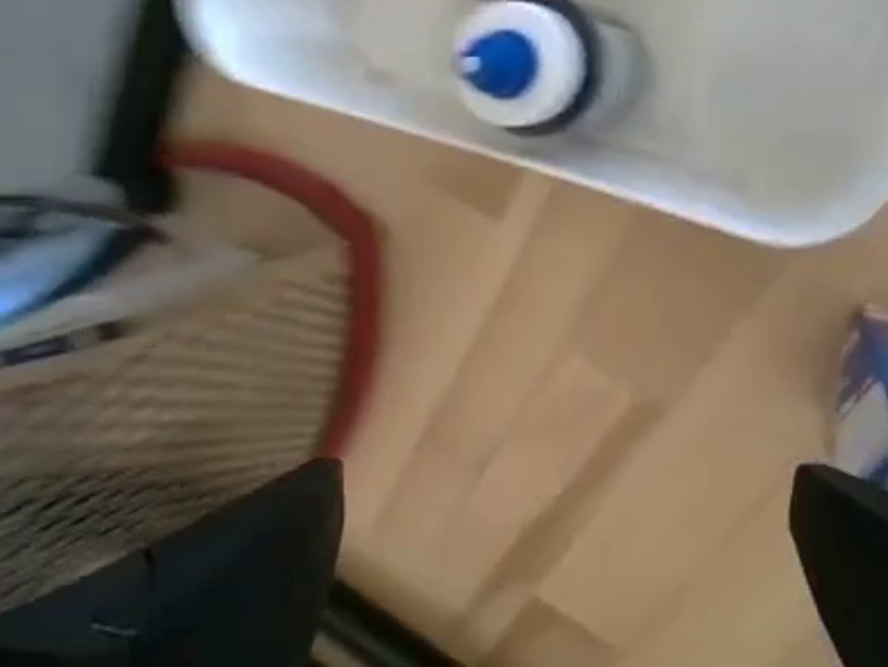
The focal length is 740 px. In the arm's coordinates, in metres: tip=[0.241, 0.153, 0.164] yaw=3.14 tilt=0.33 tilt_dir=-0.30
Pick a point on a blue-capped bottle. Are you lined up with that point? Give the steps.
Blue-capped bottle: pixel (508, 62)
Spot straight below the gripper: (673, 303)
Offset right in the picture ≈ -0.029 m
Offset up in the picture ≈ 0.069 m
Picture right, in the arm's axes = (cos(yaw), sin(yaw)) = (cos(3.14), sin(3.14)) = (-1.000, 0.002)
Picture up, in the arm's axes = (-sin(yaw), cos(yaw)) = (-0.002, -1.000)
Move = offset right × picture right + offset up × picture up = -0.029 × (-1.000, 0.002) + 0.069 × (-0.002, -1.000) = (0.029, -0.069) m
Target = tip + move = (0.241, 0.153) + (0.029, -0.069) = (0.270, 0.084) m
Length of the move = √(0.029² + (-0.069)²) = 0.075 m
Lined up (within 0.02 m)? 0.075 ≥ 0.02, so no
